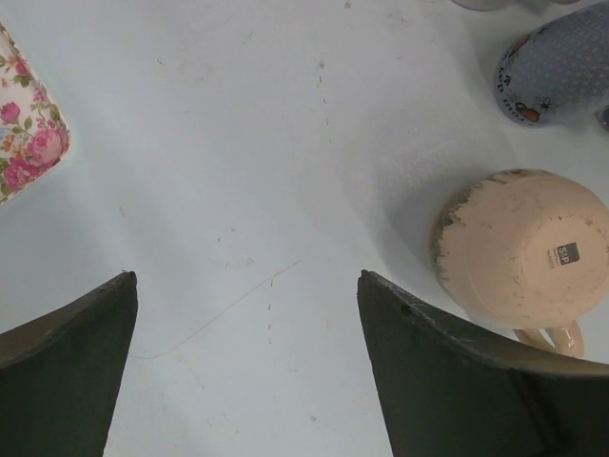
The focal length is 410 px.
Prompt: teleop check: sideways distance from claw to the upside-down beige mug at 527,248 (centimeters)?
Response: Right by 15.4cm.

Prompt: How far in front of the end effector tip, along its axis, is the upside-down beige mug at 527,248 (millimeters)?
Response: 54mm.

